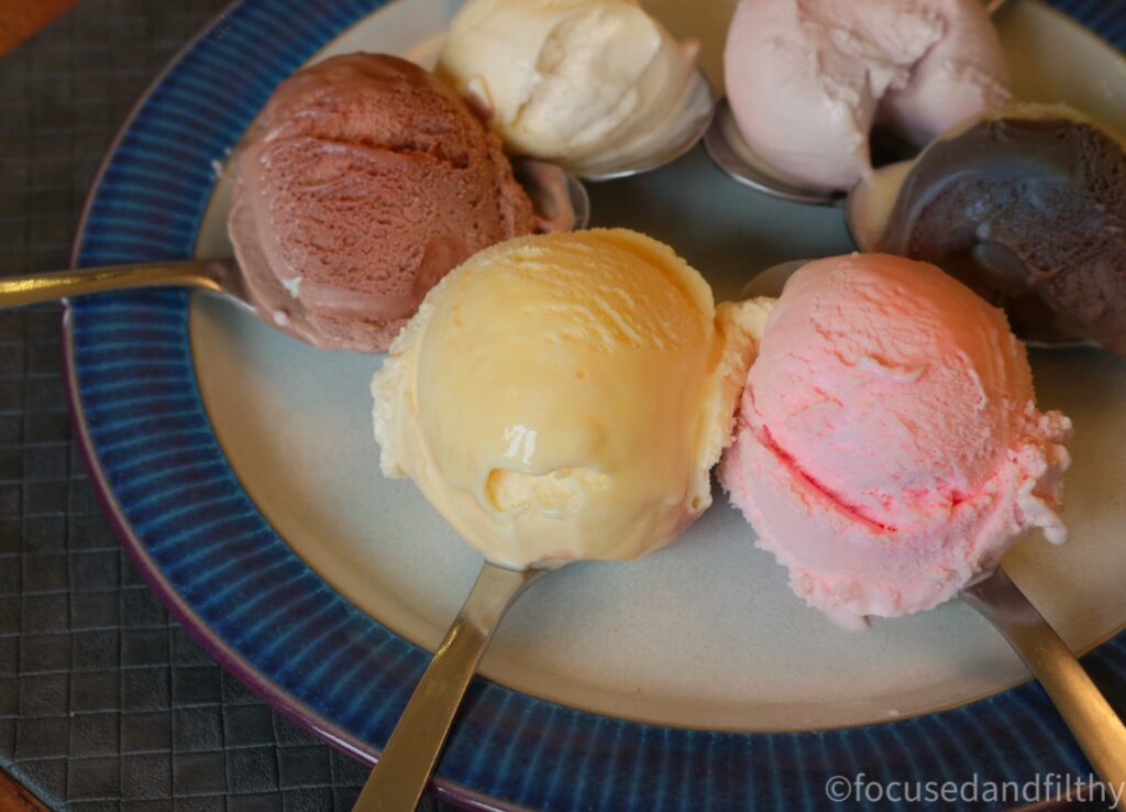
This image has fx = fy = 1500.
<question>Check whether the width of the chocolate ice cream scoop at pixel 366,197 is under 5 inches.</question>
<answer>Yep.</answer>
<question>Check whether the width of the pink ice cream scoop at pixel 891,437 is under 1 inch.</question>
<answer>Nope.</answer>
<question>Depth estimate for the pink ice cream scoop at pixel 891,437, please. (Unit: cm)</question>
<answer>22.8 centimetres.</answer>
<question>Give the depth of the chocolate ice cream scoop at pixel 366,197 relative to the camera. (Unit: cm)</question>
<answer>25.8 centimetres.</answer>
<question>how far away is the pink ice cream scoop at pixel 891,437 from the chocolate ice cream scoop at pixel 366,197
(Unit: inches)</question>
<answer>3.9 inches.</answer>
